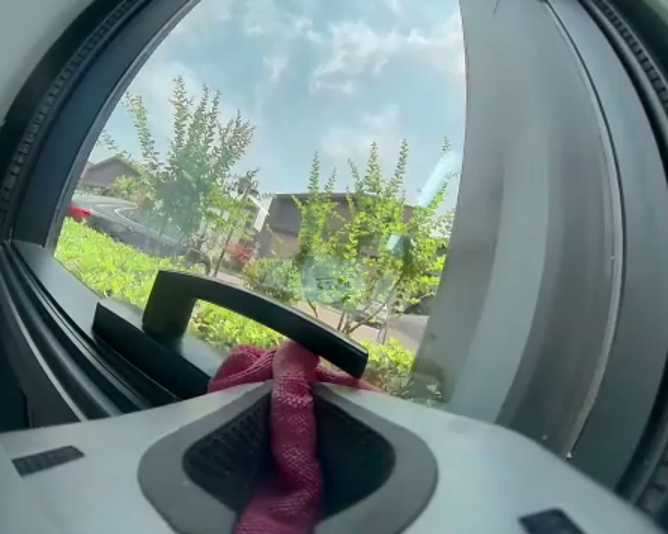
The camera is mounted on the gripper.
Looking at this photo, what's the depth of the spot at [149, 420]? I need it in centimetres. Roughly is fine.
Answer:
about 5 centimetres
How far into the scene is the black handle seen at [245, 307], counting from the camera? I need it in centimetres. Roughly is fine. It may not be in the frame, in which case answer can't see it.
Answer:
about 10 centimetres
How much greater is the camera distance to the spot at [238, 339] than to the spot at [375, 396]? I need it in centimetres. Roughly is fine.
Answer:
about 45 centimetres
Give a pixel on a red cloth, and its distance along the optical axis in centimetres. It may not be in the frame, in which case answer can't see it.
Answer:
[280, 486], 7 centimetres
